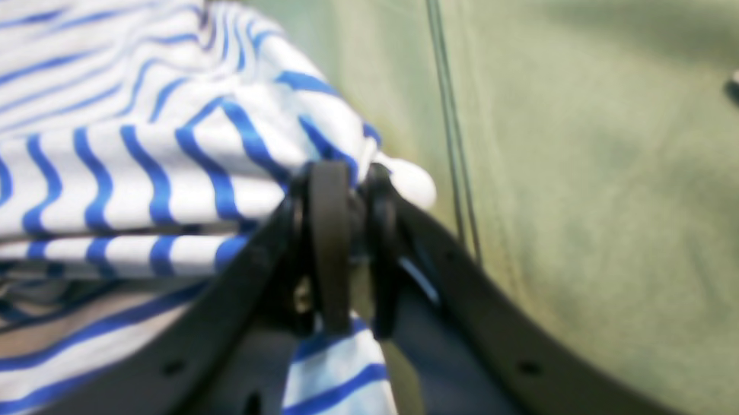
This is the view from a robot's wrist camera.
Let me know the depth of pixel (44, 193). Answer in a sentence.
Pixel (44, 193) lies at roughly 14.0cm from the camera.

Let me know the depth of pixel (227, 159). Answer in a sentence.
Pixel (227, 159) lies at roughly 13.6cm from the camera.

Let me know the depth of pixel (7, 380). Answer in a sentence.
Pixel (7, 380) lies at roughly 14.0cm from the camera.

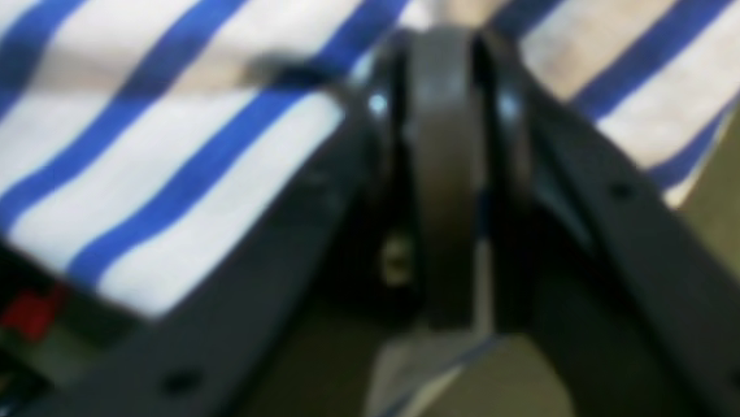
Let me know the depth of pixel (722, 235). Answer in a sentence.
Pixel (722, 235) lies at roughly 13.3cm from the camera.

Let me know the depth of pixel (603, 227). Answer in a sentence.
Pixel (603, 227) lies at roughly 7.4cm from the camera.

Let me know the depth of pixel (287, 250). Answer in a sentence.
Pixel (287, 250) lies at roughly 7.8cm from the camera.

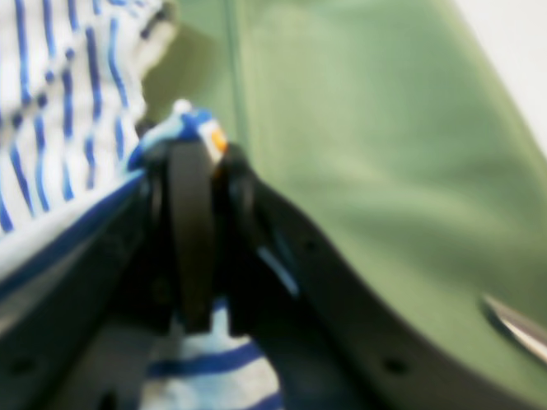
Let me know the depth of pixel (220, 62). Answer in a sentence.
Pixel (220, 62) lies at roughly 31.8cm from the camera.

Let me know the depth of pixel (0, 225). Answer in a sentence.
Pixel (0, 225) lies at roughly 22.8cm from the camera.

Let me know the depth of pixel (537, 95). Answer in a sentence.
Pixel (537, 95) lies at roughly 31.6cm from the camera.

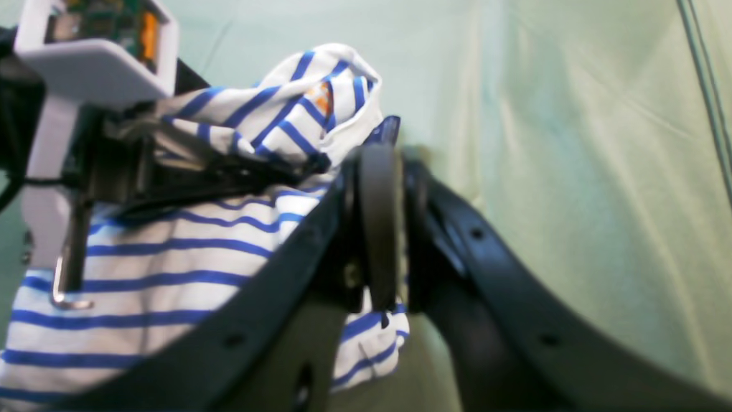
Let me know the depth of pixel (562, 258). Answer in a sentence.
Pixel (562, 258) lies at roughly 19.9cm from the camera.

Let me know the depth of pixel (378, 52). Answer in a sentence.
Pixel (378, 52) lies at roughly 31.6cm from the camera.

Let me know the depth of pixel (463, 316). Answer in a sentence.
Pixel (463, 316) lies at roughly 7.6cm from the camera.

